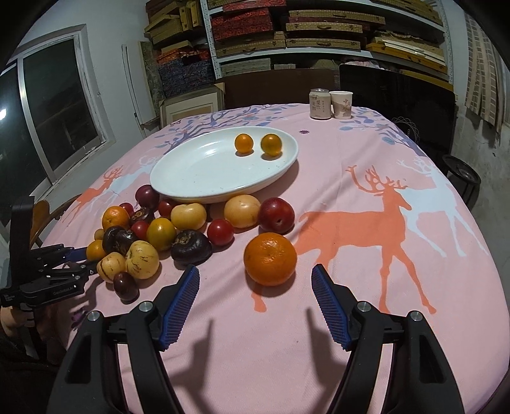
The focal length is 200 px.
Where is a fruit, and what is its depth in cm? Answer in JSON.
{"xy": [270, 258], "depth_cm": 15.1}
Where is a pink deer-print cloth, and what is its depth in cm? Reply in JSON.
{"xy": [390, 229], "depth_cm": 18.6}
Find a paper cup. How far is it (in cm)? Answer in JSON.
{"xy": [340, 98], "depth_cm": 44.7}
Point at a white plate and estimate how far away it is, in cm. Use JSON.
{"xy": [202, 170], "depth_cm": 33.3}
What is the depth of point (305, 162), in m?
0.318
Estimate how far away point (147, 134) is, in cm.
143.8
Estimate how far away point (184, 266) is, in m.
0.195
